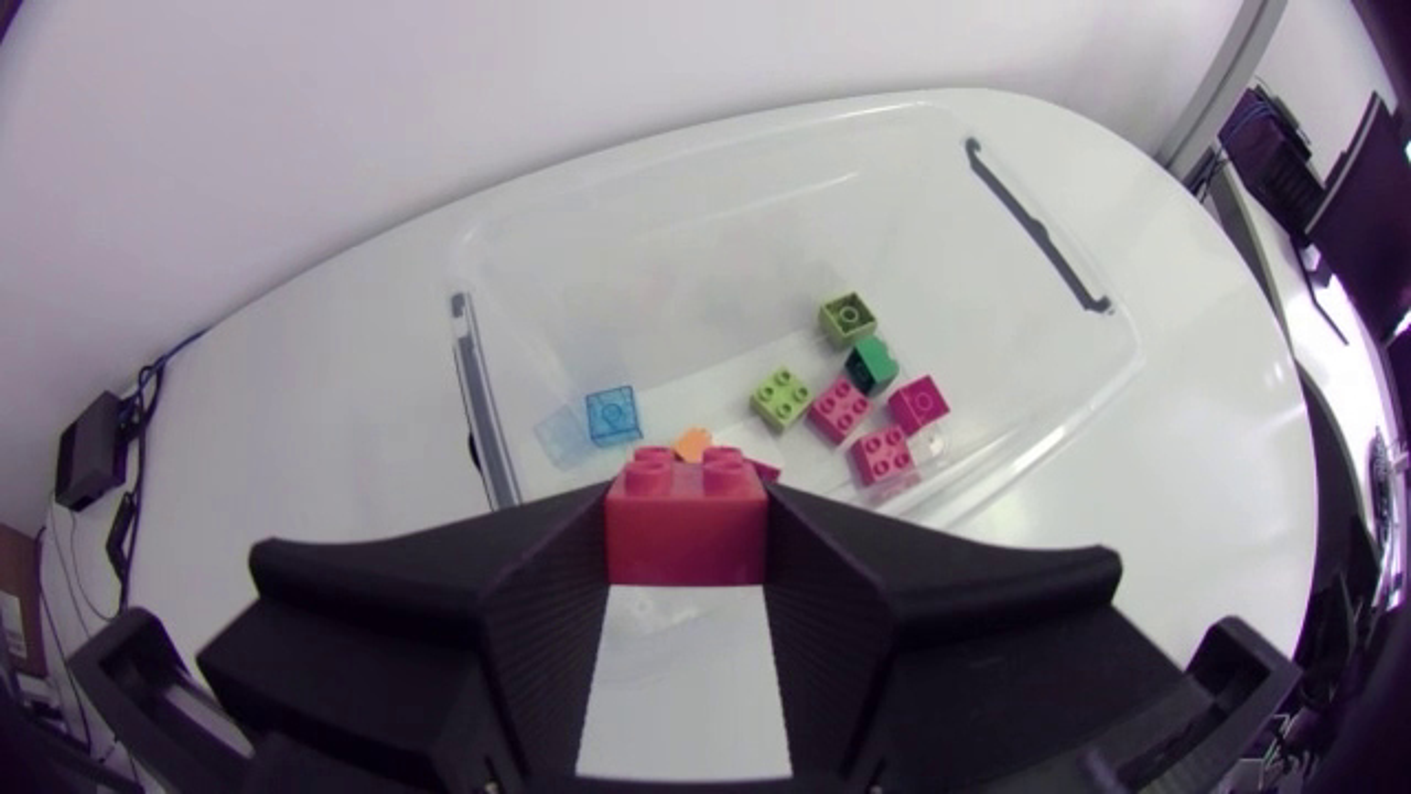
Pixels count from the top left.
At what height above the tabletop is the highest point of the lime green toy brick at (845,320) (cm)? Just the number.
2.9

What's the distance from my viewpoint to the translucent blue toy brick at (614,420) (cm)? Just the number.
31.5

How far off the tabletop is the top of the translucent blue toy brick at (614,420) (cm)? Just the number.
2.6

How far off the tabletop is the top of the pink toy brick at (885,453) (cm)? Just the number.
2.6

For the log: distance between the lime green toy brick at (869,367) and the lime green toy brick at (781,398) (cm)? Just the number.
6.3

